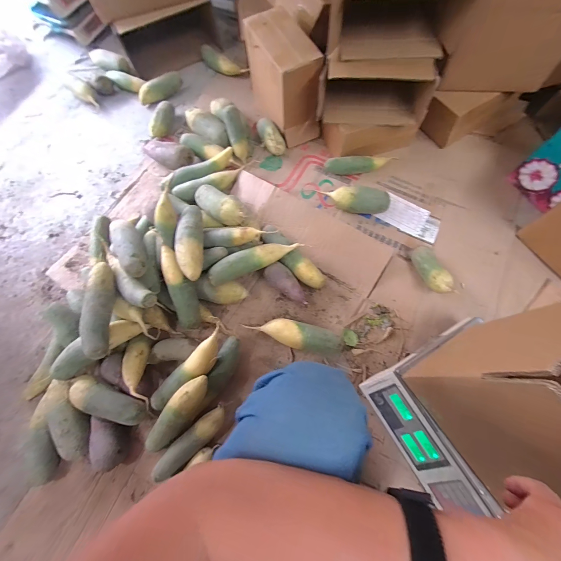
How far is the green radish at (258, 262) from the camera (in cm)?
67.7
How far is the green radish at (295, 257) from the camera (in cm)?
74.4
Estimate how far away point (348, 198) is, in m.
0.762
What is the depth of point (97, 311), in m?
0.566
